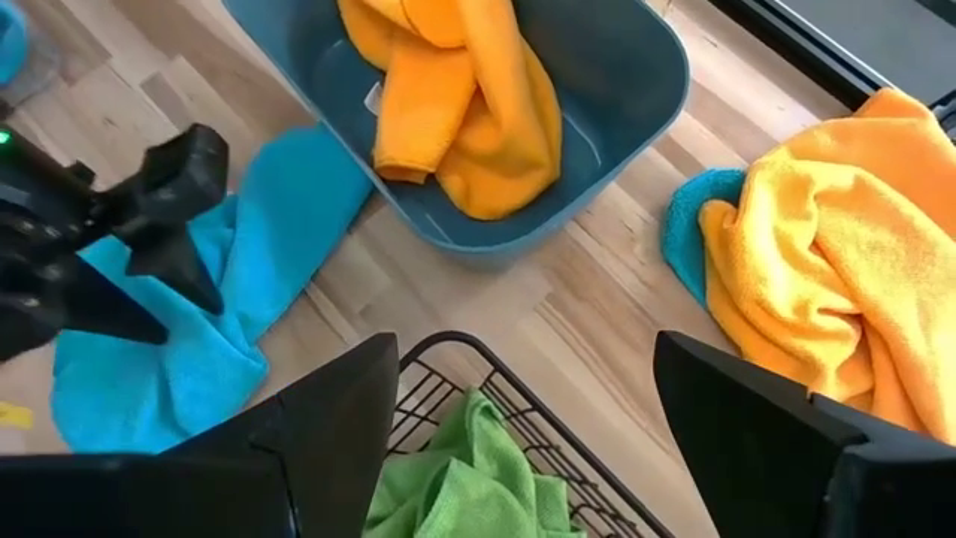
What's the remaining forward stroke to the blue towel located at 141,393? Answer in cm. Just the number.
17

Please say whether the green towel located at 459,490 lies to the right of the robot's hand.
no

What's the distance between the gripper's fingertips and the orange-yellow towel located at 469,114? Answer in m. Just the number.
0.29

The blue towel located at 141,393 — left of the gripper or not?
yes

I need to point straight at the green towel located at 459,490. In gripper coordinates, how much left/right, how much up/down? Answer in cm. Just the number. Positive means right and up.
[-3, -14]

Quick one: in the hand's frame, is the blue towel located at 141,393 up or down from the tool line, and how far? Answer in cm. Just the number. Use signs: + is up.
-13

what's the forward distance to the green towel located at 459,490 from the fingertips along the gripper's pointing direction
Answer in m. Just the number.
0.10

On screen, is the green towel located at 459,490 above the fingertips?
no

